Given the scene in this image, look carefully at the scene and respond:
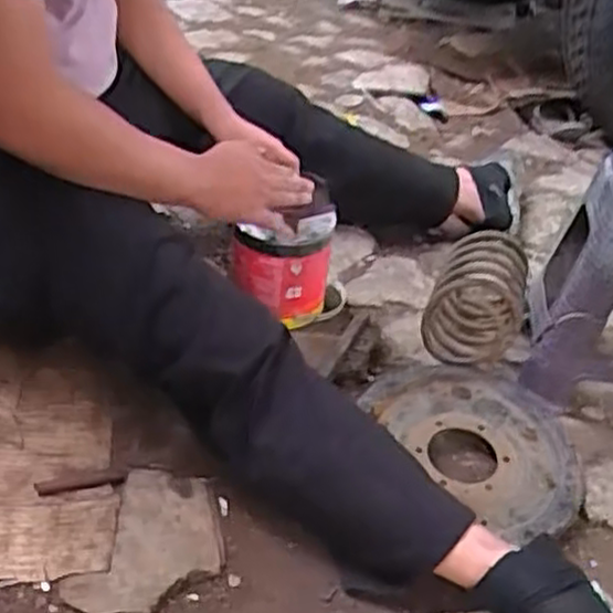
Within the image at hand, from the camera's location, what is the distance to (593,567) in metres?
0.97

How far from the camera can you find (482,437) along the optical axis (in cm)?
109.7

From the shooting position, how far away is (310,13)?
258.3 centimetres

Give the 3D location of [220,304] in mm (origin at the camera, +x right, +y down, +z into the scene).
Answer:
(-101, 0, 966)

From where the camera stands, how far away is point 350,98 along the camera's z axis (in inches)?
84.19

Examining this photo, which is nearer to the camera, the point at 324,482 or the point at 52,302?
the point at 324,482

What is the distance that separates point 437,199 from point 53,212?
2.499 feet

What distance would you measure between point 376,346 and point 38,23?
0.65 m

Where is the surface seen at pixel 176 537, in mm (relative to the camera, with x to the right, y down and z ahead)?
(-149, 263, 905)

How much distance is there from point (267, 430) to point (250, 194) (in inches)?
14.26

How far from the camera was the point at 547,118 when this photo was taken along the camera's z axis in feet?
6.81

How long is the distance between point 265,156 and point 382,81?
1067 millimetres

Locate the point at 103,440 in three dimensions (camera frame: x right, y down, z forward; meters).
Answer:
(-0.259, 0.170, 1.021)

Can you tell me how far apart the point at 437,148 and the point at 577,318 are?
3.064ft

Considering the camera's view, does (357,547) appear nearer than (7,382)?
Yes

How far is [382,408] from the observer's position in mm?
1117

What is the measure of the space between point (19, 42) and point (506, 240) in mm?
872

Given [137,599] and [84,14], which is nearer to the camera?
[137,599]

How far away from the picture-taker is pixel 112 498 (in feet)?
3.07

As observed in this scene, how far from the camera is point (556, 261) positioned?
128.4cm

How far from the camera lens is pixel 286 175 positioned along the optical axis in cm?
118.0
